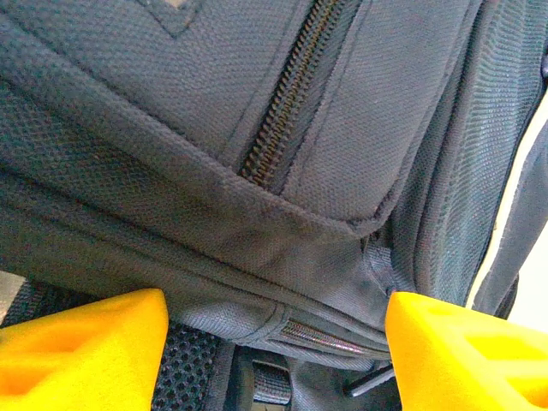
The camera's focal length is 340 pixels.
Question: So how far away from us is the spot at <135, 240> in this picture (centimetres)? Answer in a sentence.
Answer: Looking through the camera, the spot at <135, 240> is about 7.5cm away.

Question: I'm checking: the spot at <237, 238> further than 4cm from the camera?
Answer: yes

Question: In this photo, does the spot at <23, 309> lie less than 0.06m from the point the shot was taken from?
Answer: no

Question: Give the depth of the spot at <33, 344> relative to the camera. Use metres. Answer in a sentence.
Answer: The estimated depth of the spot at <33, 344> from the camera is 0.064m.

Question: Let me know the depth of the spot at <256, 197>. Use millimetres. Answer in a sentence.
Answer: From the viewpoint of this photo, the spot at <256, 197> is 75mm away.

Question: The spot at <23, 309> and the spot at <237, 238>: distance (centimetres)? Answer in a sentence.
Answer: In the real scene, the spot at <23, 309> and the spot at <237, 238> are separated by 5.1cm, point to point.

